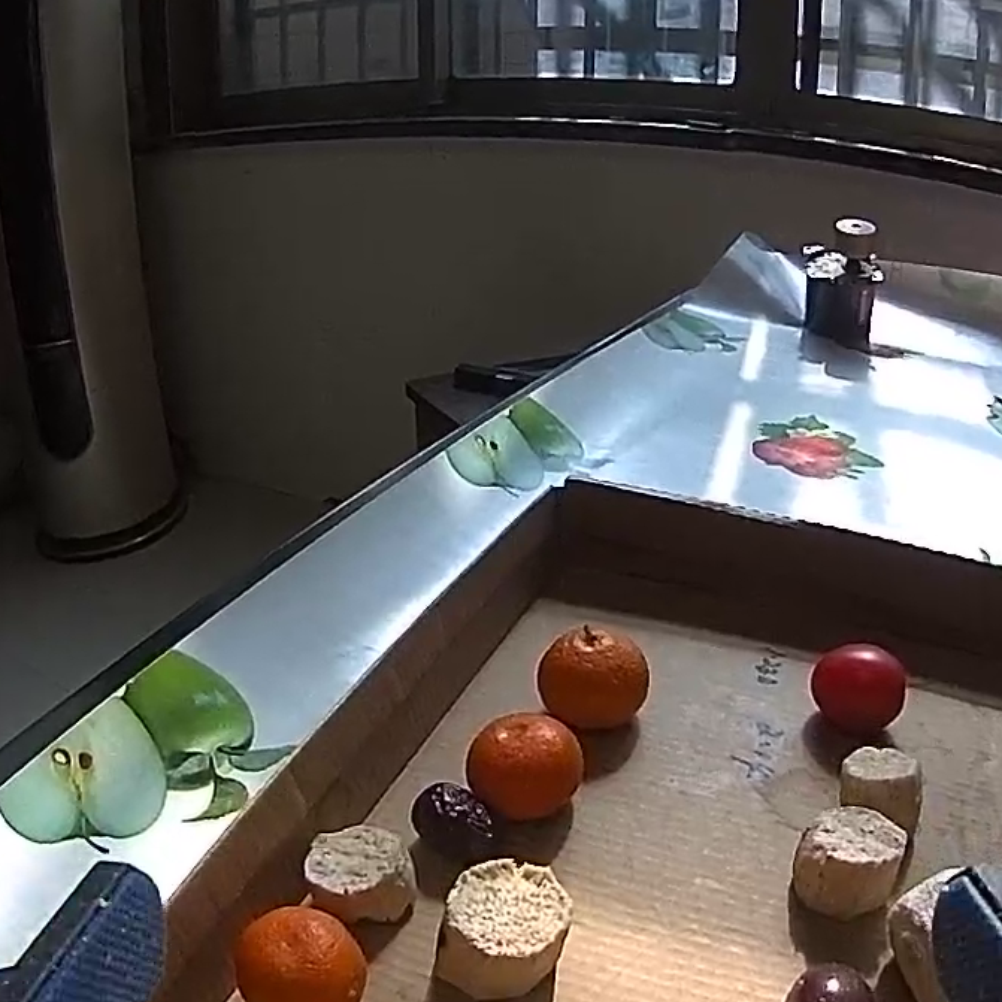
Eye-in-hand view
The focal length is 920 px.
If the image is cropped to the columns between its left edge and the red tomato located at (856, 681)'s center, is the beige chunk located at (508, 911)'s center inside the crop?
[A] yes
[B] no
[A] yes
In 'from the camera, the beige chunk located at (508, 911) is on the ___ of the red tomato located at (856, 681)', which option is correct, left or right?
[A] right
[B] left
[B] left
